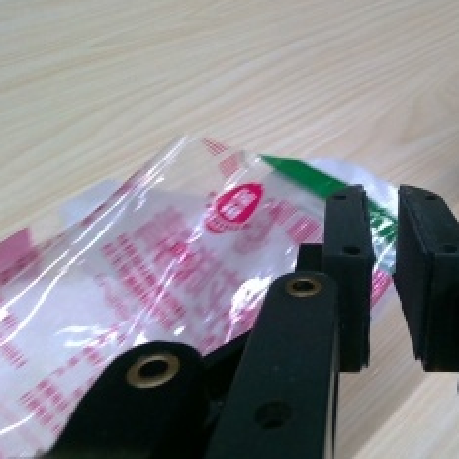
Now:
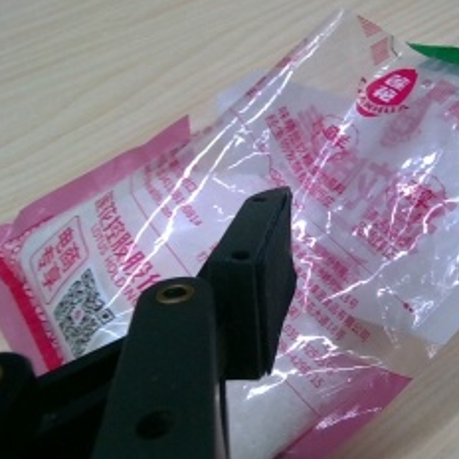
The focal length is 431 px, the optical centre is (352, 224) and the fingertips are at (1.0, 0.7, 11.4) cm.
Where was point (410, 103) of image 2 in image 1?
[253, 222]
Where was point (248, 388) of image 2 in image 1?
out of view
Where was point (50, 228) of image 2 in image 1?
out of view
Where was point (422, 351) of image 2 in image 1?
out of view
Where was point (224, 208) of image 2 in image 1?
[52, 344]
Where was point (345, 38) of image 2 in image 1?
[190, 160]
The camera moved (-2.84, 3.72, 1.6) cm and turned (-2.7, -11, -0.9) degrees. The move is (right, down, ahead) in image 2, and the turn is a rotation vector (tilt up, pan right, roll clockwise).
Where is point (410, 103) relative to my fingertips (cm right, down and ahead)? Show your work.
Same point in image 1: (253, 222)
Lens distortion: small
Without the rotation = (253, 222) rotated by (2.7, 11, 0.9) degrees = (338, 201)
Shift in y = 201 - 103 = 98 px
Pixels from centre = 201 - 224 = -23 px
Depth = (focal length * move down - pixels from centre * move ahead) / shift = (431 * 3.72 - (-23) * 1.6) / 98 = (1603.32 - (-36.8)) / 98 = 1640.12 / 98 = 16.7 cm
Right of the camera = (x - centre x) * depth / focal length = (410 - 352) * 16.7 / 431 = 2.2 cm
Down from the camera = (y - centre y) * depth / focal length = (103 - 224) * 16.7 / 431 = -4.7 cm
From the fingertips = (right, down, depth) - fingertips = (2.2, -4.7, 16.7) - (1.0, 0.7, 11.4) = (1.2, -5.4, 5.3) cm
Would closing now pinch that exact spot? no
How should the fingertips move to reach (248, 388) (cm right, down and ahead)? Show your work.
Same point in image 1: out of view, so can't triangulate
Depth by eye ~ 12.9 cm
Right of the camera = (x - centre x) * depth / focal length = (248 - 352) * 12.9 / 431 = -3.1 cm
Down from the camera = (y - centre y) * depth / focal length = (388 - 224) * 12.9 / 431 = 4.9 cm
From the fingertips = (right, down, depth) - fingertips = (-3.1, 4.9, 12.9) - (1.0, 0.7, 11.4) = (-4.1, 4.2, 1.5) cm
Would closing now pinch that exact spot? no
